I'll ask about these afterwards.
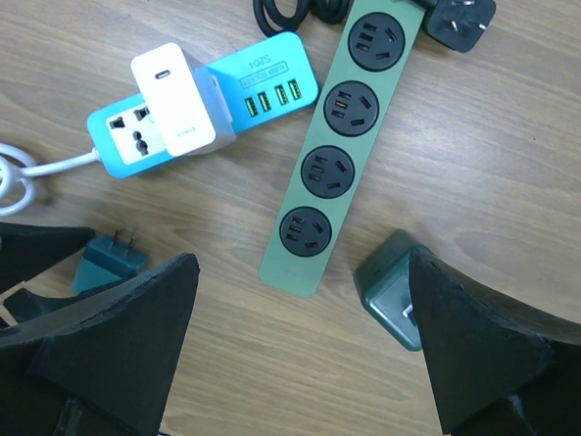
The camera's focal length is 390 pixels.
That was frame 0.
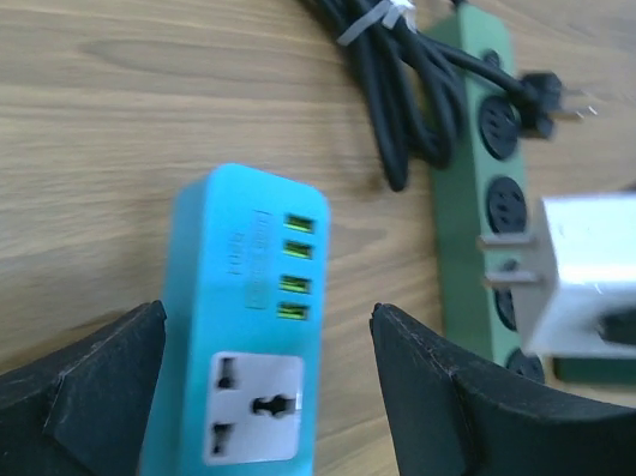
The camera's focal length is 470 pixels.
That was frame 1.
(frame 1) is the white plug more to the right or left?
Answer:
Right.
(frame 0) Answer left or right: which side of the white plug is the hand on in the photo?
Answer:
Right.
